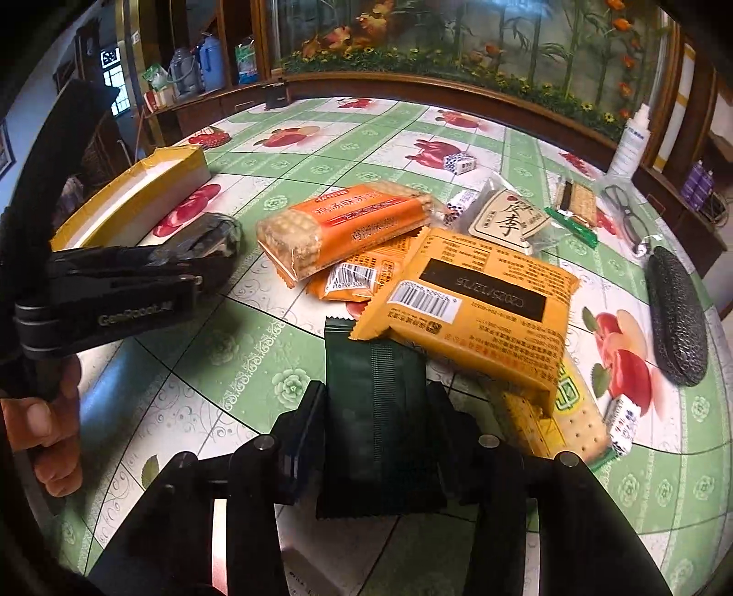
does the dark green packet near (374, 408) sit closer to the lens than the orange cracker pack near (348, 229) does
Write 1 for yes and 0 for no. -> 1
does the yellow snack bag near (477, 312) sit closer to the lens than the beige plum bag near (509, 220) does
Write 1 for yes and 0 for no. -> 1
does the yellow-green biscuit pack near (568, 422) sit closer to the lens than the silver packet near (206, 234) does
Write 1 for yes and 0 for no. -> 1
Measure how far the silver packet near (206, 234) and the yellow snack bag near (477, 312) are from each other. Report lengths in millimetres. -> 171 millimetres
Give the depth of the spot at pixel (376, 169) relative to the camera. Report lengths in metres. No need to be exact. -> 0.25 metres
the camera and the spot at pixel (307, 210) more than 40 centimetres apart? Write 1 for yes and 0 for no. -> 0
